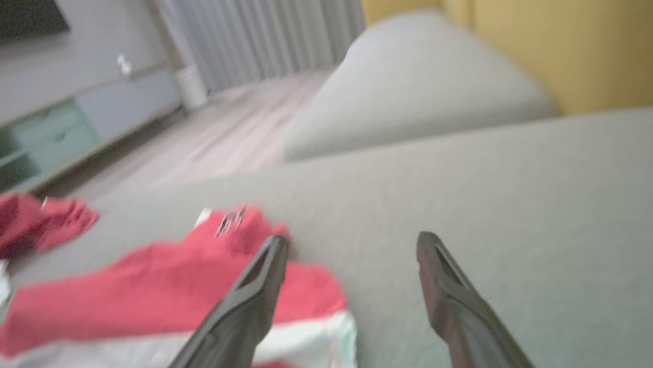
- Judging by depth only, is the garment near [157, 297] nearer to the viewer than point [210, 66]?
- yes
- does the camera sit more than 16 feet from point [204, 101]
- no
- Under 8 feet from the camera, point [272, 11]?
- no
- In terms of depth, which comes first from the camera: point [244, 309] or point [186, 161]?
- point [244, 309]
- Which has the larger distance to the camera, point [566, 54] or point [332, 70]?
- point [332, 70]
